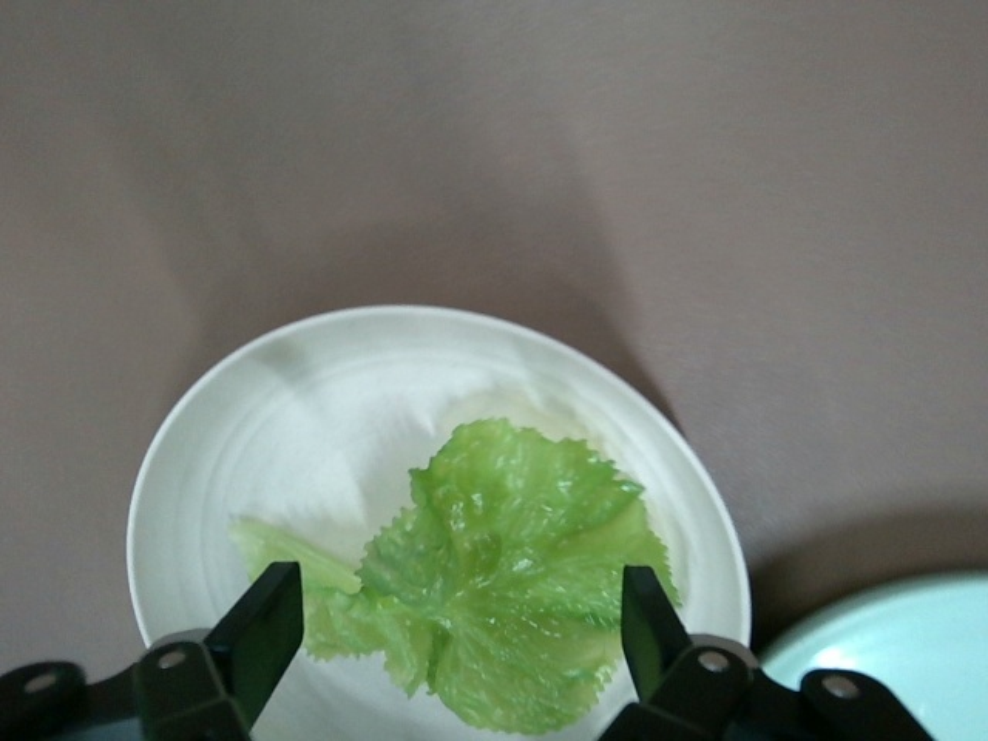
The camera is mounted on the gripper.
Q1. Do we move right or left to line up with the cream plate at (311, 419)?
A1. left

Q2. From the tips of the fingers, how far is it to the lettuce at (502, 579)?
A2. roughly 55 millimeters

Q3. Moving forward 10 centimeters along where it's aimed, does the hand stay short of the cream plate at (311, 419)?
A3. nope

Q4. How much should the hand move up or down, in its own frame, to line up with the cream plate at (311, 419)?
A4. 42 millimeters up

